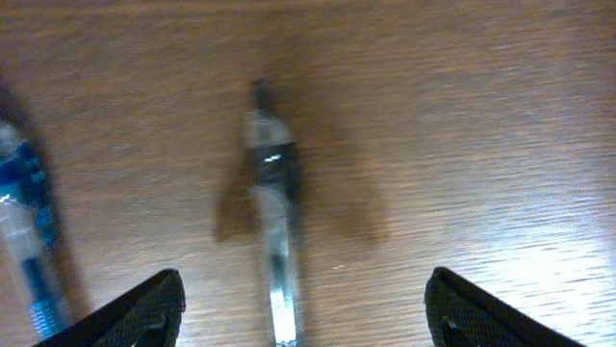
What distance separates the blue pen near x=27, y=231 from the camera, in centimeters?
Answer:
10.9 cm
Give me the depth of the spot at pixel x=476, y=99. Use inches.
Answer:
4.2 in
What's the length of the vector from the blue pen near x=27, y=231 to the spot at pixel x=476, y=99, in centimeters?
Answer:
16.3 cm
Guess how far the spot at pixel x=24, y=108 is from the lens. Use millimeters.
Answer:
107 mm
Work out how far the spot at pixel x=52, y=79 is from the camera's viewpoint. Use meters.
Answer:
0.105 m
